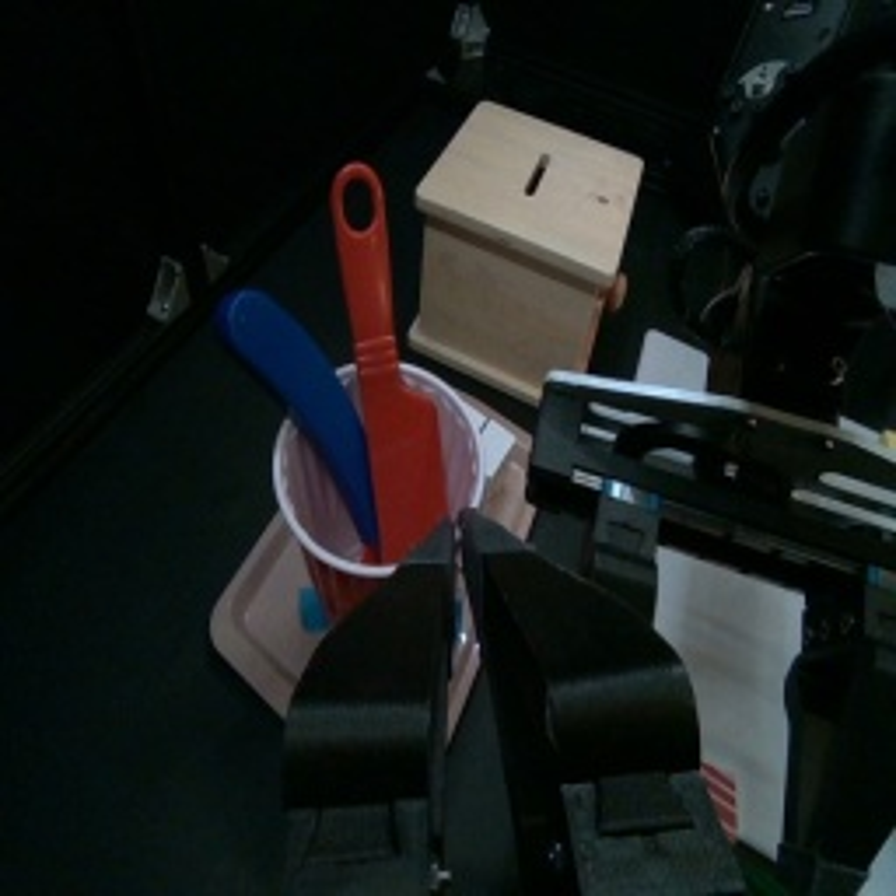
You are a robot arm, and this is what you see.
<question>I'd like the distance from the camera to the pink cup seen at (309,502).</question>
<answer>11 inches.</answer>
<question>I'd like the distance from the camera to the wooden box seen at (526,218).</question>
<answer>15 inches.</answer>
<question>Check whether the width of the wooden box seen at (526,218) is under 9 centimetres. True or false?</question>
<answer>False.</answer>
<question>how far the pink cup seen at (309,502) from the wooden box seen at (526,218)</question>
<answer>9 inches.</answer>
